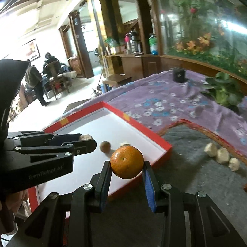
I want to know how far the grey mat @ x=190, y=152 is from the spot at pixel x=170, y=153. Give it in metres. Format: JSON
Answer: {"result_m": 0.05}
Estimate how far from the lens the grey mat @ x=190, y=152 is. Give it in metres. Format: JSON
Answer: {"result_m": 0.20}
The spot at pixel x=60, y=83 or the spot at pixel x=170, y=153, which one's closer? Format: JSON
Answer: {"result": "spot at pixel x=170, y=153"}
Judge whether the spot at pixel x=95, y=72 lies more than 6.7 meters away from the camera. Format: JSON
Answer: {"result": false}
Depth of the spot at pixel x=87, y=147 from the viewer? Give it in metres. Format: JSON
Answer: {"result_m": 0.15}
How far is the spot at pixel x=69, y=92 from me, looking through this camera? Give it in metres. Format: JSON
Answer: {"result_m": 2.85}
